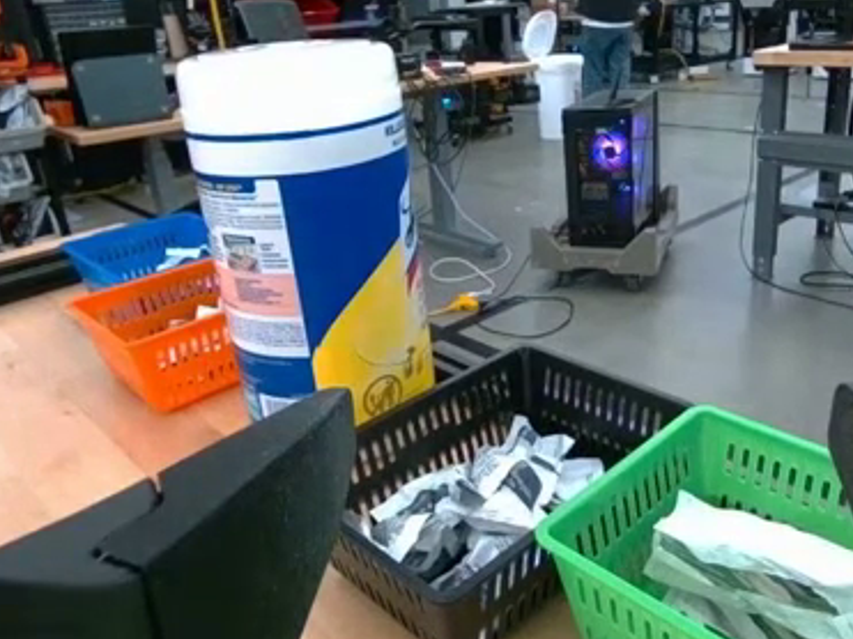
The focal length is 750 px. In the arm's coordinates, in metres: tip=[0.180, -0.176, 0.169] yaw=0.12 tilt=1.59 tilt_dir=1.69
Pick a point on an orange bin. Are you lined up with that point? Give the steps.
Orange bin: pixel (164, 350)
Where the gripper would land, going straight down: below the image
Offset right in the image ≈ -0.229 m
Offset up in the image ≈ 0.304 m
Image right, in the arm's axes = (cos(yaw), sin(yaw)) = (cos(0.12), sin(0.12)) = (0.993, 0.120)
Image up, in the arm's axes = (-sin(yaw), cos(yaw)) = (-0.120, 0.993)
Move = offset right × image right + offset up × image up = -0.229 × (0.993, 0.120) + 0.304 × (-0.120, 0.993) = (-0.264, 0.274) m
New position = tip + move = (0.180, -0.176) + (-0.264, 0.274) = (-0.084, 0.098) m
Distance to move = √((-0.264)² + 0.274²) = 0.380 m
Lined up (within 0.02 m)? 0.380 ≥ 0.02, so no
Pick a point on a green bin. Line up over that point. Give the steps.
Green bin: pixel (741, 465)
Where the gripper would land, going straight down: below the image
Offset right in the image ≈ 0.076 m
Offset up in the image ≈ 0.176 m
Image right, in the arm's axes = (cos(yaw), sin(yaw)) = (cos(0.12), sin(0.12)) = (0.993, 0.120)
Image up, in the arm's axes = (-sin(yaw), cos(yaw)) = (-0.120, 0.993)
Move = offset right × image right + offset up × image up = 0.076 × (0.993, 0.120) + 0.176 × (-0.120, 0.993) = (0.054, 0.184) m
New position = tip + move = (0.180, -0.176) + (0.054, 0.184) = (0.234, 0.008) m
Distance to move = √(0.054² + 0.184²) = 0.192 m
Lined up before moving (within 0.02 m)? 0.192 ≥ 0.02, so no
